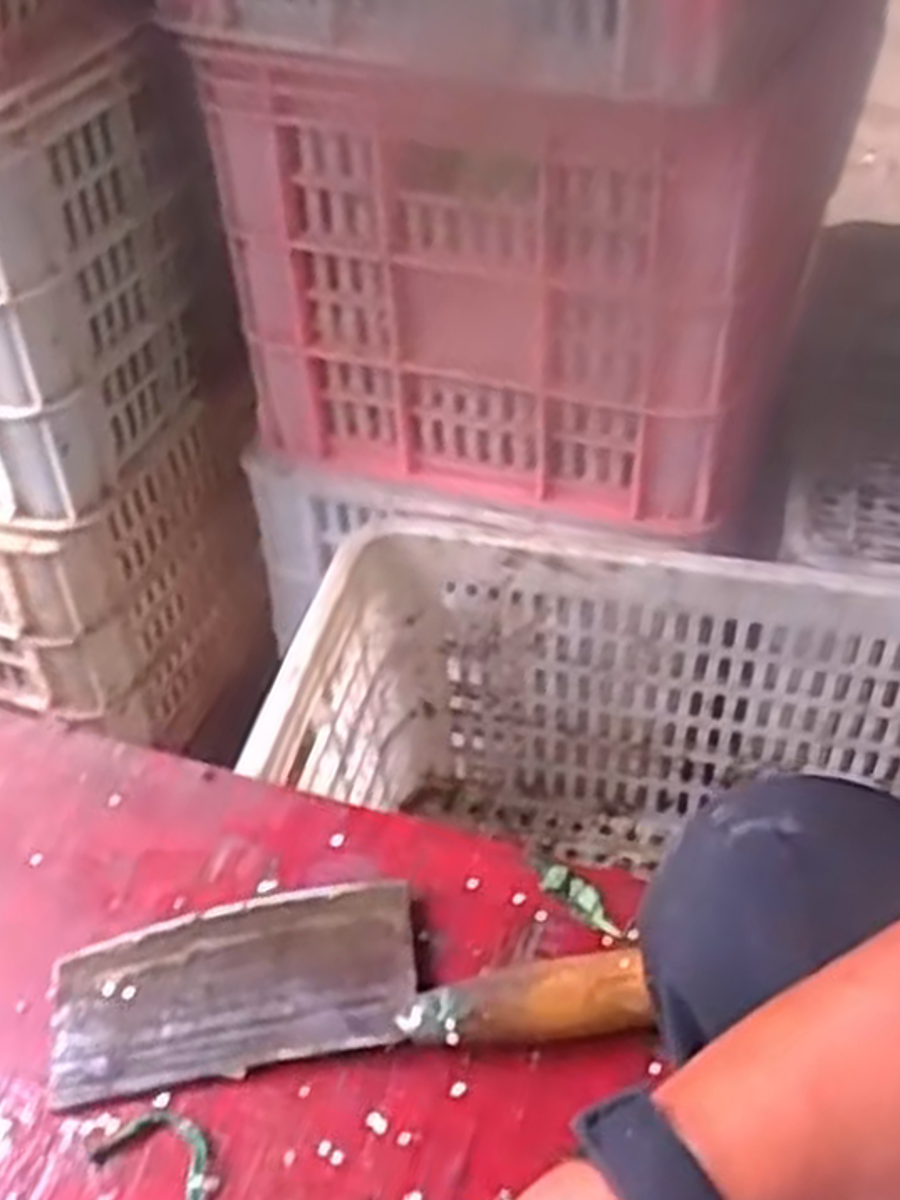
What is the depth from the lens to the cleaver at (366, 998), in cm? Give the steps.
Edge pixels: (52, 1025), (636, 945)
Real size across the view ≈ 24.8 cm
Size in the image = sqrt((636 - 52)^2 + (1025 - 945)^2) = 589 px
Focal length ≈ 1280 px
Depth = focal length * real size / size in the image = 1280 * 24.8 / 589 = 53.9 cm
